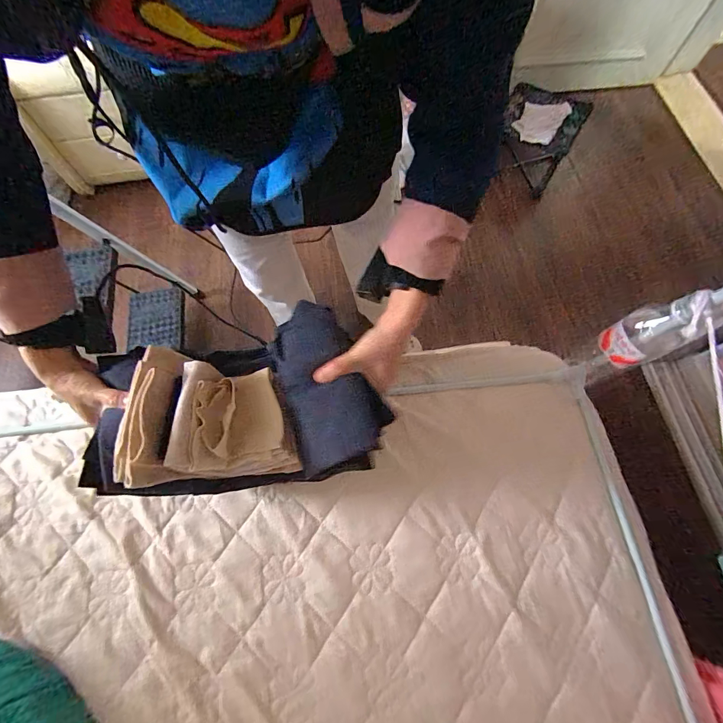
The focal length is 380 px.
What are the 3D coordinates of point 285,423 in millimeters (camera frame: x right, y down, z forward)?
(-94, 77, 461)

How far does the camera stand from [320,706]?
0.459 m

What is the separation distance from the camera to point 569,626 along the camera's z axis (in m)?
0.496

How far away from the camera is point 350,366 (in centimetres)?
43.4

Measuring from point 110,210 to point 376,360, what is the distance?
4.755 ft

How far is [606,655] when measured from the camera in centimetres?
48.7

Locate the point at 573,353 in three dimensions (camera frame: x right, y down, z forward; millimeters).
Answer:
(355, -13, 636)

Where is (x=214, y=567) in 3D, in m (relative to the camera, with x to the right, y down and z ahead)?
(-0.201, 0.282, 0.509)

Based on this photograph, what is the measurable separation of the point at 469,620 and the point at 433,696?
0.318 ft

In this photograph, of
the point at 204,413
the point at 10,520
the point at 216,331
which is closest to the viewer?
the point at 204,413

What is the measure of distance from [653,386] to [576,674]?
101.0cm

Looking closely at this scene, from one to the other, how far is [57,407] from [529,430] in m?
0.757

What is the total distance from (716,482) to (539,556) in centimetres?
87.0

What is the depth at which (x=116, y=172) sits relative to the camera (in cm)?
143.5

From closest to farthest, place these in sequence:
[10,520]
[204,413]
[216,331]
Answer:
[204,413] < [10,520] < [216,331]

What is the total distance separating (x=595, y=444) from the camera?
1.970 feet

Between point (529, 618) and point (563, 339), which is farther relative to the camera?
point (563, 339)

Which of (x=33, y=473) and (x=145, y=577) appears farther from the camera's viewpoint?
(x=33, y=473)

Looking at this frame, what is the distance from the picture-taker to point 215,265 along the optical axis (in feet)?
4.425

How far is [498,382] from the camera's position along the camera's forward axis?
0.639 m

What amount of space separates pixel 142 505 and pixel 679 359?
1441 millimetres

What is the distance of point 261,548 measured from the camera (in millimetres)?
517
